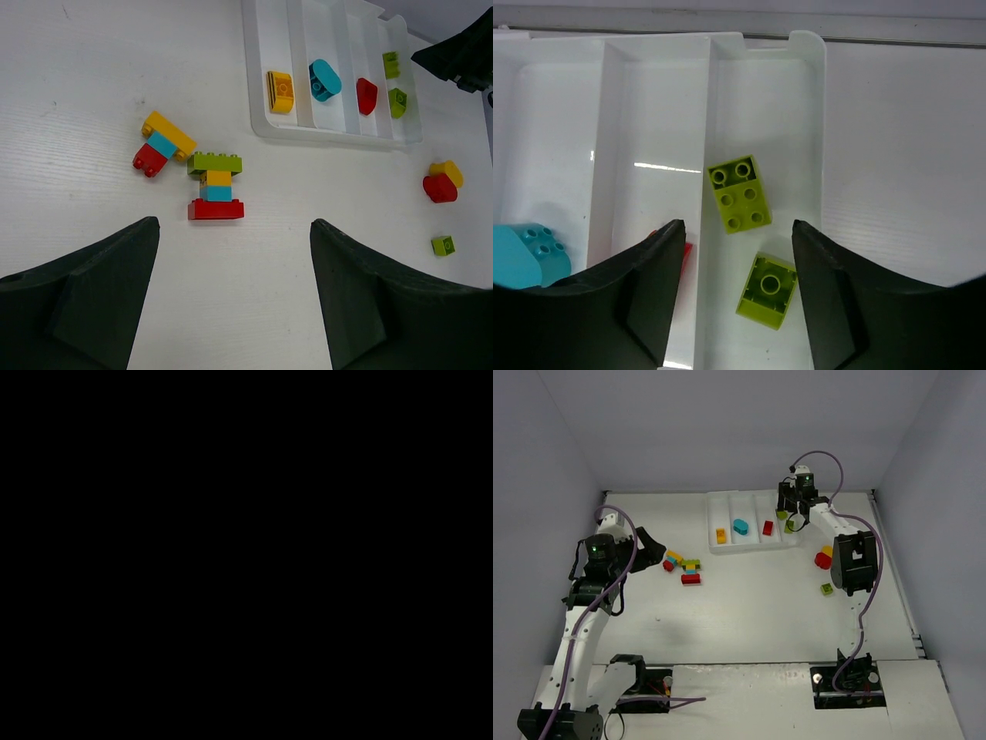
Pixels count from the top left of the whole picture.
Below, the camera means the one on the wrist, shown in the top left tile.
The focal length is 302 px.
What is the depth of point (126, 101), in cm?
36.3
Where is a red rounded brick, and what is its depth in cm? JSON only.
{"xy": [437, 188], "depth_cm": 57.1}
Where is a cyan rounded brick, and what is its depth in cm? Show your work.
Position in the image: (325, 79)
Endpoints: (312, 63), (332, 97)
Apparent size = √((332 - 312)² + (97 - 63)²) = 39 px
True size ≈ 6.1 cm
Depth = focal length · true size / apparent size = 302 · 6.1 / 39 = 47.2 cm
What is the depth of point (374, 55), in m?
0.561
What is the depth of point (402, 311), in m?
0.061
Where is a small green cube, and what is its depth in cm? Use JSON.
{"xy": [442, 246], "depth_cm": 55.2}
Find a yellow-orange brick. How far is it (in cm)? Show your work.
Position in the image: (280, 91)
Endpoints: (279, 72), (282, 113)
Apparent size = √((282 - 279)² + (113 - 72)²) = 41 px
True size ≈ 5.9 cm
Depth = focal length · true size / apparent size = 302 · 5.9 / 41 = 43.5 cm
